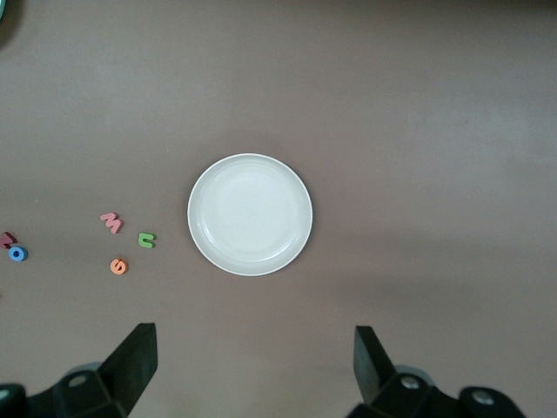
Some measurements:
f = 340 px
sensor-to-spot at (296, 382) distance (centimetres):
62
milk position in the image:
can't see any milk
camera depth of the spot at (209, 148) (centimetres):
54
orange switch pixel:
no orange switch in view
the beige plate at (250, 215) camera range (centimetres):
56
